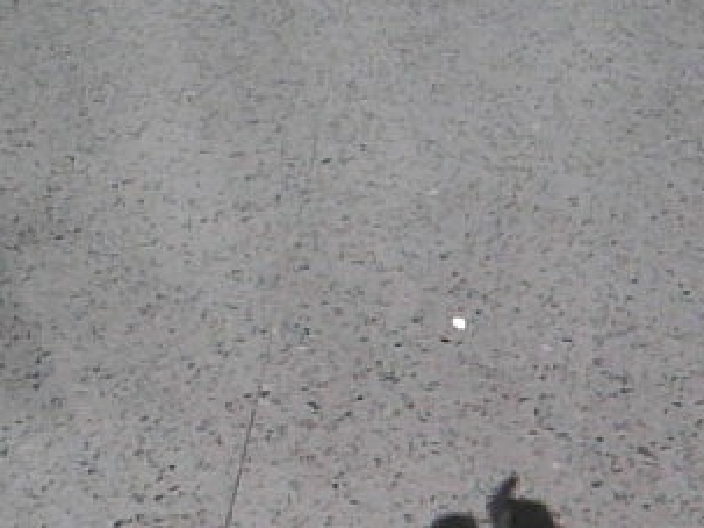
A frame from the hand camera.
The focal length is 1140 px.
Along the viewing direction, how far away is point [298, 24]? -> 0.549 m
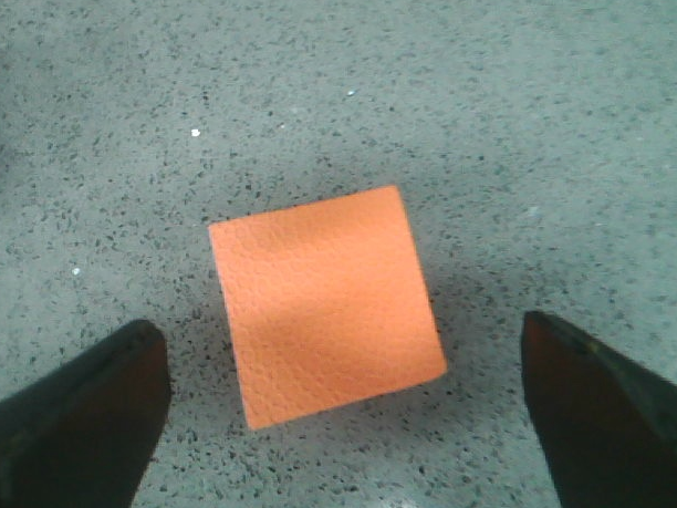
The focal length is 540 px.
Along the viewing direction, how far away is point [343, 44]? -> 0.248 m
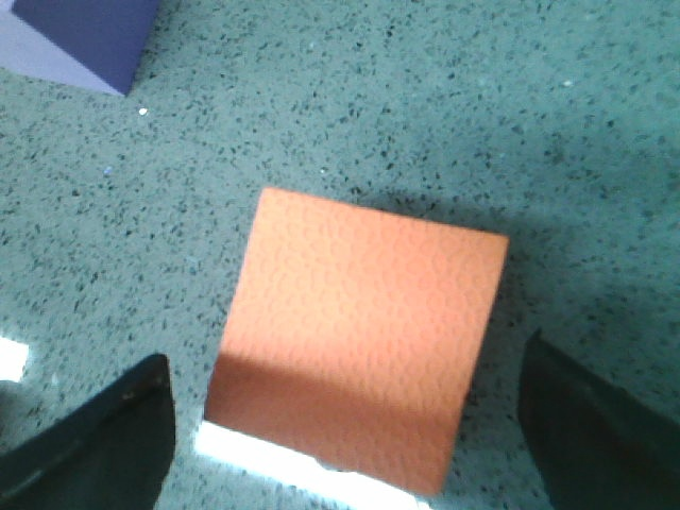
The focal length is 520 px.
Along the viewing direction, how far away is point [224, 405]? -> 0.122 m
